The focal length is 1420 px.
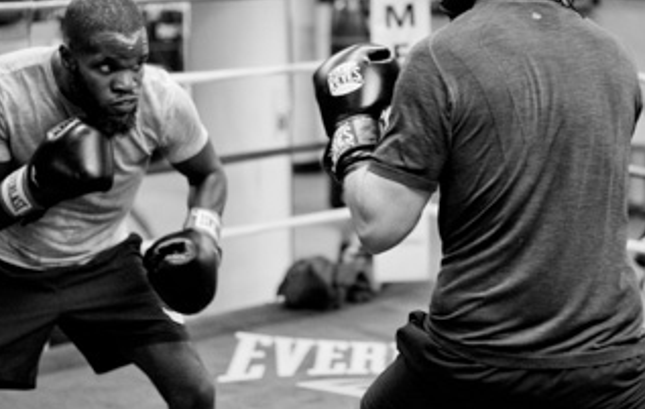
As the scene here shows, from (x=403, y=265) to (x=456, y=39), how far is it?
3218mm

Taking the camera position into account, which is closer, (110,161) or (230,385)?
(110,161)

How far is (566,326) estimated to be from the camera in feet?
6.97

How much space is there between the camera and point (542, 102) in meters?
2.08

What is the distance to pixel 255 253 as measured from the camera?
890cm

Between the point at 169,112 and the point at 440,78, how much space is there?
1.07 meters

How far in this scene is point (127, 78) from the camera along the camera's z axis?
279cm

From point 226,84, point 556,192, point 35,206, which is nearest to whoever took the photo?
point 556,192

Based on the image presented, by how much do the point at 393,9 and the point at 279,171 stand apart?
370 centimetres

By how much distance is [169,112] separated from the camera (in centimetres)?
303

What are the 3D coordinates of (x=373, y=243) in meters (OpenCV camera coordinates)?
(0.08, 0.06, 2.16)

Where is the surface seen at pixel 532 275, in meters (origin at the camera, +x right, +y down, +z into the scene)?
(0.31, 0.11, 2.11)

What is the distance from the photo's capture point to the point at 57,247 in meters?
3.02

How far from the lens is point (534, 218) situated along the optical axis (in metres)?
2.11

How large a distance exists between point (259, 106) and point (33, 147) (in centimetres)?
570

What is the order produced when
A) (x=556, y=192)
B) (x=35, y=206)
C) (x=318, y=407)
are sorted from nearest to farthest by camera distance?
1. (x=556, y=192)
2. (x=35, y=206)
3. (x=318, y=407)

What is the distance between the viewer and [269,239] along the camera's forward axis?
8979 millimetres

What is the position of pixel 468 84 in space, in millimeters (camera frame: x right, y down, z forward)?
(215, -176, 2075)

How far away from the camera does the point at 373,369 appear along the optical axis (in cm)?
450

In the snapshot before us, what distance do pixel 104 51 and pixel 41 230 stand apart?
1.50 feet

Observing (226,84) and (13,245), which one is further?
(226,84)

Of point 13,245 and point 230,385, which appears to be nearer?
point 13,245

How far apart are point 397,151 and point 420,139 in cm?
4
